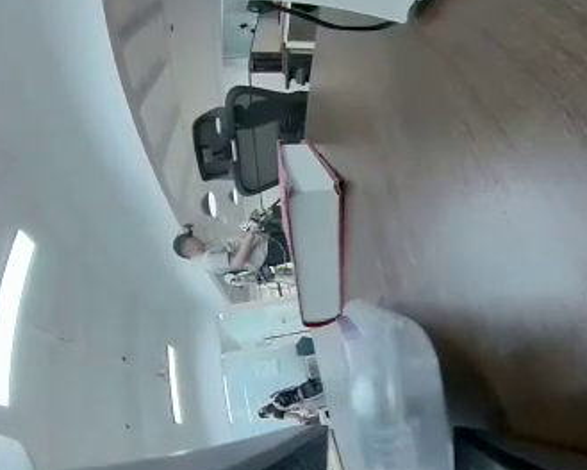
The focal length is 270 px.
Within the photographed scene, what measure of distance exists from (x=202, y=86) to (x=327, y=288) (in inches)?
337.81

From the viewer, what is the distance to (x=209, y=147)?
1265 mm

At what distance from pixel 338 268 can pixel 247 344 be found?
5738 millimetres

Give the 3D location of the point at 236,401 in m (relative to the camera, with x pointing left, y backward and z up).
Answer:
(1.287, -4.759, -3.065)

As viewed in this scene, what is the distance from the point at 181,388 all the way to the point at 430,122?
598.3 centimetres

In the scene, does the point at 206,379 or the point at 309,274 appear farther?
the point at 206,379

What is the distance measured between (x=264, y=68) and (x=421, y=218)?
2.773m

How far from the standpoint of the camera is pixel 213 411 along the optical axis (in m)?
4.618

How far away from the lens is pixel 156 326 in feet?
17.283

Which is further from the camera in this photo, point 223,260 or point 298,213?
point 223,260

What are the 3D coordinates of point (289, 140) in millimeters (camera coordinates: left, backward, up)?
(31, -1401, 469)

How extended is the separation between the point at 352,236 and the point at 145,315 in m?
5.814

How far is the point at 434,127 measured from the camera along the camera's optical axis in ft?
0.327

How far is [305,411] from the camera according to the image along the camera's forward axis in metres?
3.707

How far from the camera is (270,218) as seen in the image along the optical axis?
2.544 m

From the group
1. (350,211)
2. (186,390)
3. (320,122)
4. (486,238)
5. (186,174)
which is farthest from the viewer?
(186,174)

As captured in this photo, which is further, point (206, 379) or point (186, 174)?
point (186, 174)

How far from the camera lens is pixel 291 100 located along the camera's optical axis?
134.9 centimetres

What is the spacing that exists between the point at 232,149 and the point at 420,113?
127.5 centimetres

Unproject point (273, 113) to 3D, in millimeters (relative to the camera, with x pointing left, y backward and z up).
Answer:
(112, -1330, 573)

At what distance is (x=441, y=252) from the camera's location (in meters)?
0.098

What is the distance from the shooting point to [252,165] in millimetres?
1388

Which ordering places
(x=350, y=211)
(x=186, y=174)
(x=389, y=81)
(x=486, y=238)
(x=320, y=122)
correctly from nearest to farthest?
1. (x=486, y=238)
2. (x=389, y=81)
3. (x=350, y=211)
4. (x=320, y=122)
5. (x=186, y=174)
